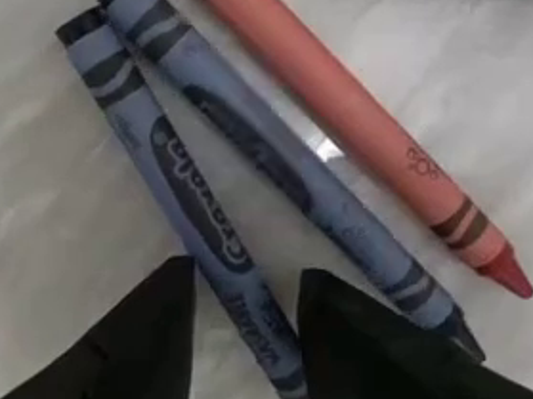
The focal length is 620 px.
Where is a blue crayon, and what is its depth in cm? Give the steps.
Position in the image: (100, 60)
Endpoints: (75, 17), (308, 398)
Apparent span = √((308 − 75)² + (398 − 17)²) = 447 px
Actual span ≈ 7.5 cm
Depth = focal length × actual span ÷ apparent span = 620 × 7.5 ÷ 447 = 10.4 cm
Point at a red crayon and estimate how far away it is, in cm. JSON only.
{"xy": [363, 128], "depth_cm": 10.4}
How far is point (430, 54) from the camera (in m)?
0.115
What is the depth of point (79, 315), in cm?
11.2
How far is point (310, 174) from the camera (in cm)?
10.2
